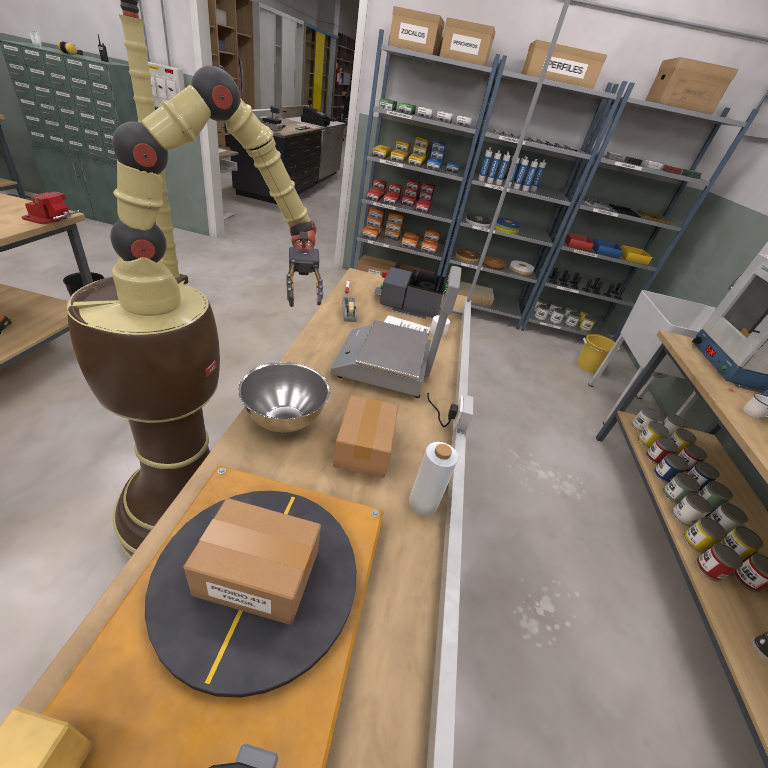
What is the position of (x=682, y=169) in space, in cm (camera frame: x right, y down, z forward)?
(226.4, -162.7, 299.8)

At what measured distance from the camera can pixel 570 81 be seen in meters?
2.85

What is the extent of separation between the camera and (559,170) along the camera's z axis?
11.396 ft

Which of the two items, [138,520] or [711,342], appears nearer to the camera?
[138,520]

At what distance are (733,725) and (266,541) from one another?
2.06m

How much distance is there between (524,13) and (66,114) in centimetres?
407.5

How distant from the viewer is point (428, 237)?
12.375 ft

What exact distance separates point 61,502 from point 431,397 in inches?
68.22

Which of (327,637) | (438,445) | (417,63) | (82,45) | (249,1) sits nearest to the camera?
(327,637)

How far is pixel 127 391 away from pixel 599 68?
3584 millimetres

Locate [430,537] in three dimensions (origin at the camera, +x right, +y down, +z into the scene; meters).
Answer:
(0.117, 0.386, 0.995)

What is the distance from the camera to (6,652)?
1.34 meters

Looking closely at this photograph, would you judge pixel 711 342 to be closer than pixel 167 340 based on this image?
No

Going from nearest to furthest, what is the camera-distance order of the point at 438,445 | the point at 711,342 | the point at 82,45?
the point at 438,445, the point at 711,342, the point at 82,45

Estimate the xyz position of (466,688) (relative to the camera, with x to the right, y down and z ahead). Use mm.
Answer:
(311, 1149, 1491)

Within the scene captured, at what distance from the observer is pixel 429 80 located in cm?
328.5

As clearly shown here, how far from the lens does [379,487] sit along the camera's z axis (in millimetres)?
1089

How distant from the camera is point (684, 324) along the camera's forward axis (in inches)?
115.03

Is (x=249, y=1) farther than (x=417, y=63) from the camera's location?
Yes

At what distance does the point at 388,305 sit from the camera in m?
1.94

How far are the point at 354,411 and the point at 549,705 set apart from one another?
1.38m

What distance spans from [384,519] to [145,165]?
1.03 metres

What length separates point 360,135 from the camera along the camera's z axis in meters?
3.61
